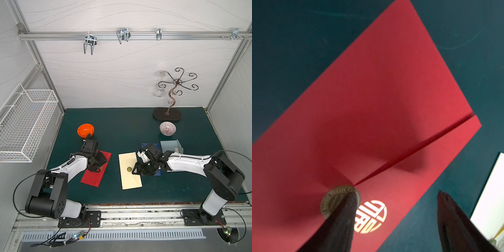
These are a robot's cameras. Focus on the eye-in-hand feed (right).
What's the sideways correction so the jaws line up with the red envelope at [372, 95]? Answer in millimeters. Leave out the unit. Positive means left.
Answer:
15
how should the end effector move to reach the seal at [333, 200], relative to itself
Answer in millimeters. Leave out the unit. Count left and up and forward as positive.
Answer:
[41, 3, -2]
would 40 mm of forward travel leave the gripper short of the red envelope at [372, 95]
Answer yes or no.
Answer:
no
